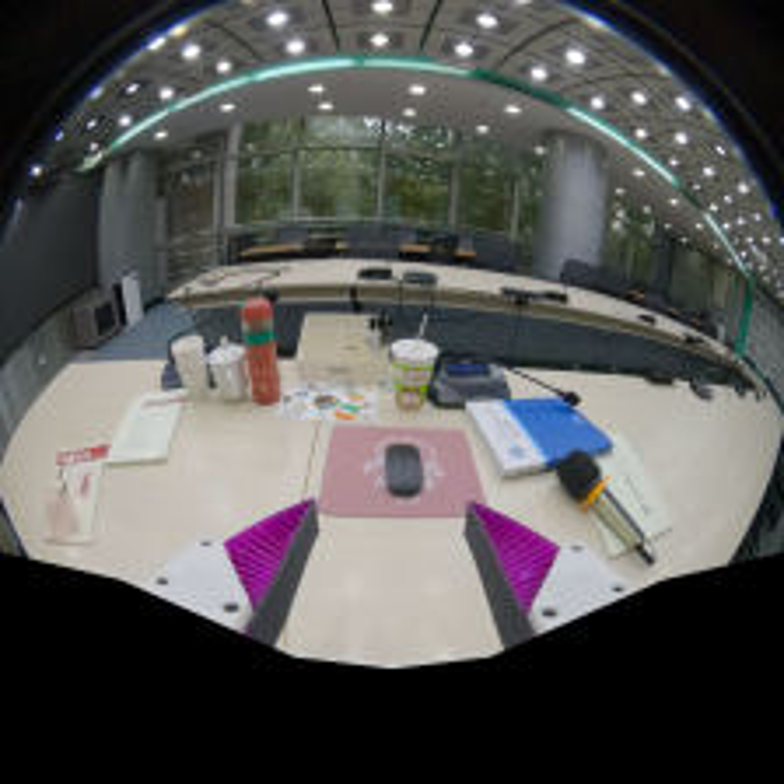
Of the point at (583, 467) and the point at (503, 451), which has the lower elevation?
The point at (503, 451).
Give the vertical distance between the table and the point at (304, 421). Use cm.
0.0 cm.
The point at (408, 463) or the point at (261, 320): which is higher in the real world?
The point at (261, 320).
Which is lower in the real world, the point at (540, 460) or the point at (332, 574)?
The point at (332, 574).
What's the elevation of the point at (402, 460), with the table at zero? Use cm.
1.6 cm.
